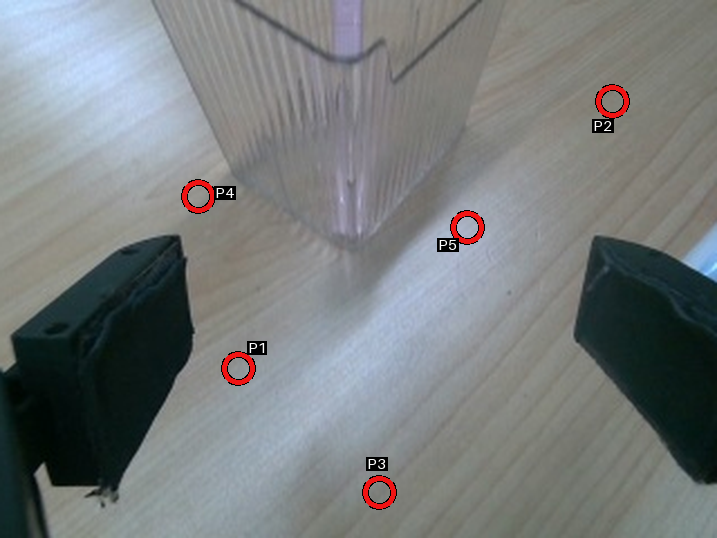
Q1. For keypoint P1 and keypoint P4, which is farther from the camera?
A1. The more distant is keypoint P4.

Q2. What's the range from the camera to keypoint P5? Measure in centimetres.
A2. Depth: 22.5 cm.

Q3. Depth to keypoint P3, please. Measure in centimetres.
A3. 17.3 cm or so.

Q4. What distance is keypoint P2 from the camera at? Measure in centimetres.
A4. 26.1 cm, roughly.

